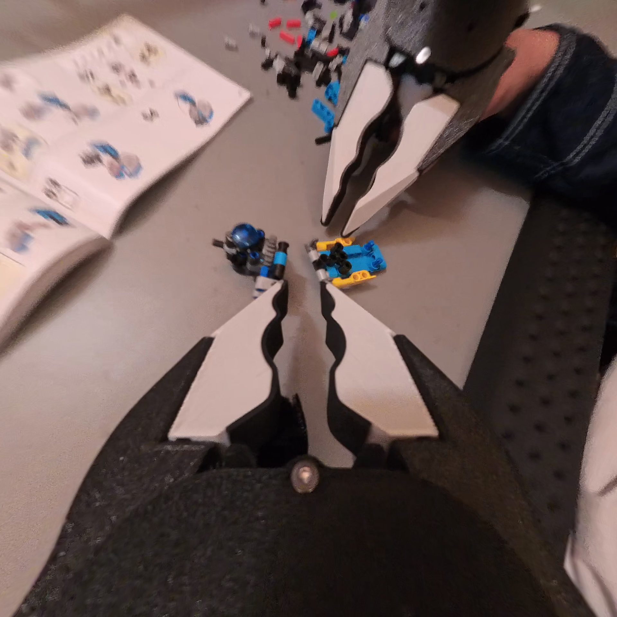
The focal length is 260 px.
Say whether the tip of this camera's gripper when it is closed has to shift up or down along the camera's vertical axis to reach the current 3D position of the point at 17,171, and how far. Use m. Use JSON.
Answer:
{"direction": "up", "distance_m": 0.073}

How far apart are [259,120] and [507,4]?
7.03 inches

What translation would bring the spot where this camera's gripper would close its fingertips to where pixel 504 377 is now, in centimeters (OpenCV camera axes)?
(14.8, 6.7, 4.3)

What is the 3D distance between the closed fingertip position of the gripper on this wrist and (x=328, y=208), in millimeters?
77

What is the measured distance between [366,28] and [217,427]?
237 mm

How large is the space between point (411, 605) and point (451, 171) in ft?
1.09

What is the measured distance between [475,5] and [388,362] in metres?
0.20

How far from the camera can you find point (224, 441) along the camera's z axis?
62 millimetres

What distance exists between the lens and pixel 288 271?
0.20 m

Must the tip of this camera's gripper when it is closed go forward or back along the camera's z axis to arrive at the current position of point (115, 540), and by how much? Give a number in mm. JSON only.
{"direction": "back", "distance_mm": 110}

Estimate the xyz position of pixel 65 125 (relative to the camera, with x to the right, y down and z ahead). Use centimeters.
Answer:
(-16.6, -12.5, 17.7)

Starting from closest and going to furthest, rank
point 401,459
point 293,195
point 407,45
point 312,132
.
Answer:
point 401,459 → point 407,45 → point 293,195 → point 312,132

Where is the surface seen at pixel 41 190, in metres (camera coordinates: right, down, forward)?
(-0.173, -0.076, 0.168)

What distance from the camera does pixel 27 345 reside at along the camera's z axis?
14.9 cm

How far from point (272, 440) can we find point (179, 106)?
0.27m

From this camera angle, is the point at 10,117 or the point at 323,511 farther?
the point at 10,117

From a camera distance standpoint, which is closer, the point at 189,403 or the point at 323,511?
the point at 323,511

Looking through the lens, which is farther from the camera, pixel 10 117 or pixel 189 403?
pixel 10 117

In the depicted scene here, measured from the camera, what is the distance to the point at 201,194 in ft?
0.66

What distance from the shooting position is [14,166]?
16.5cm

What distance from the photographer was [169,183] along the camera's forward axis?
0.646ft

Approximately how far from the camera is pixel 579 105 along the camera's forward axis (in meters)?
0.21

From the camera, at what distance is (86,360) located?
154mm

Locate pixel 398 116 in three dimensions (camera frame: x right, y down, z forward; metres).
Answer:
(0.070, -0.148, 0.200)

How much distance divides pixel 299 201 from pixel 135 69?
0.17 metres

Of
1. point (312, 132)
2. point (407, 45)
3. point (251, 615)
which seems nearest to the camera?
point (251, 615)

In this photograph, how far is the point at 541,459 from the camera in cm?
18.3
